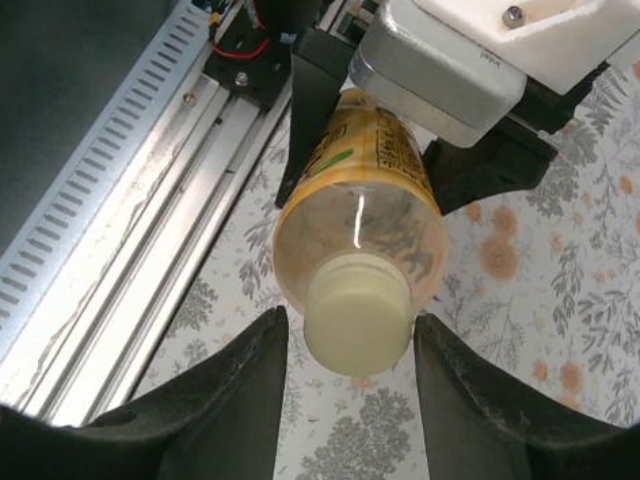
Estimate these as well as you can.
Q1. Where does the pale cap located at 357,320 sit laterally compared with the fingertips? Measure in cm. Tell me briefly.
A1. Estimate: 0.2 centimetres to the right.

